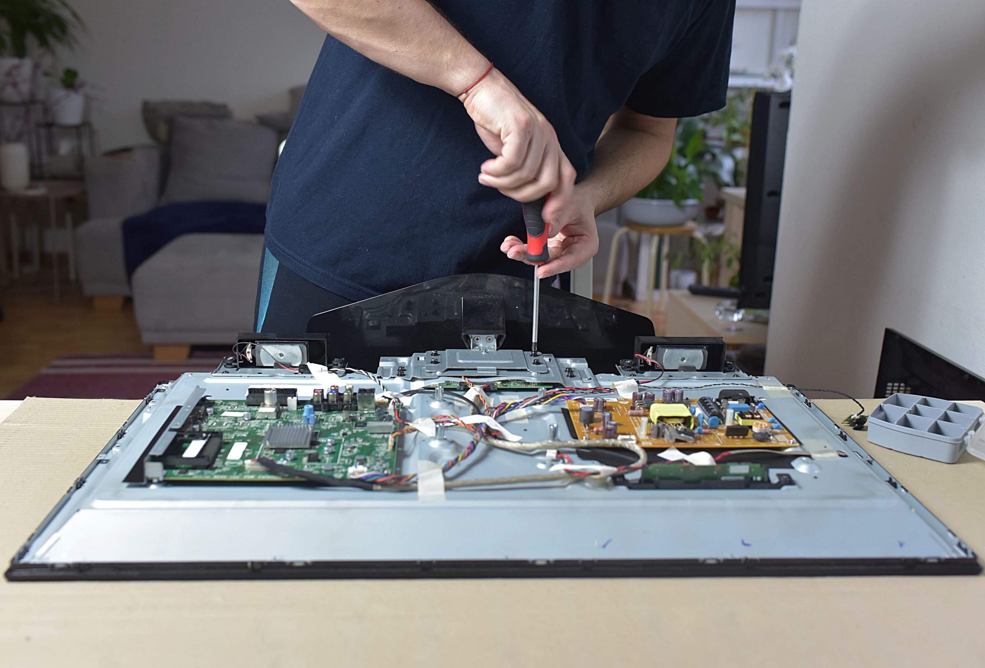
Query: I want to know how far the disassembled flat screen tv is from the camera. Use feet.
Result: about 3.7 feet
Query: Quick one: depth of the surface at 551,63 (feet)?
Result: about 4.6 feet
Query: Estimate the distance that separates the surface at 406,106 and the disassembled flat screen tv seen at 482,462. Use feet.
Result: about 1.7 feet
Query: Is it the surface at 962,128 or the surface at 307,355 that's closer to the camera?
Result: the surface at 307,355
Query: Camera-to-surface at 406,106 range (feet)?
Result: about 4.8 feet
